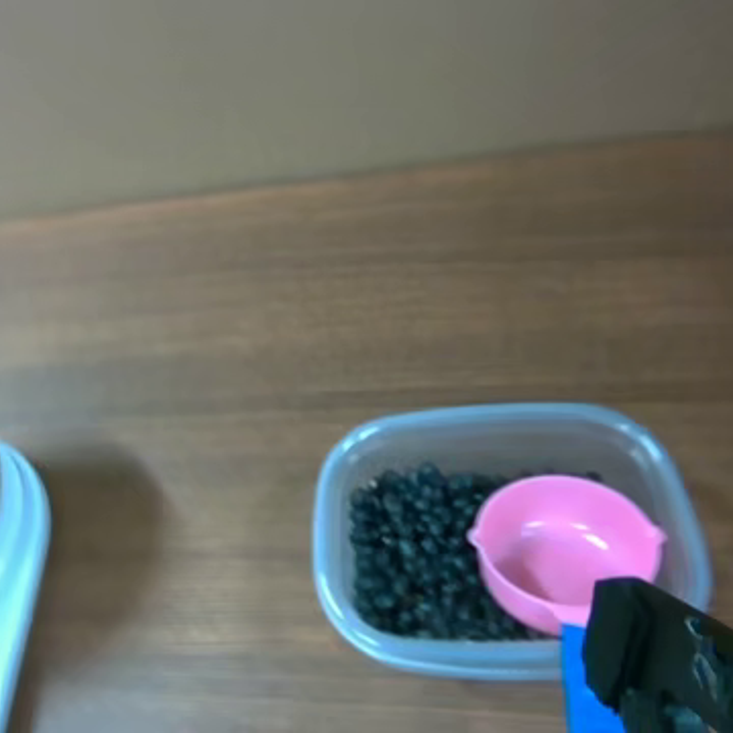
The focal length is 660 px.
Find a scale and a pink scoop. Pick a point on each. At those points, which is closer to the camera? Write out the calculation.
Scale: at (1, 579), depth ≈ 36.2 cm
Pink scoop: at (562, 536), depth ≈ 31.5 cm
Depths: 31.5 < 36.2
Closer to the camera: pink scoop
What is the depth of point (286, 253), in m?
0.521
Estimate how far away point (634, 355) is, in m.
0.409
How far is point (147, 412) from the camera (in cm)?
45.2
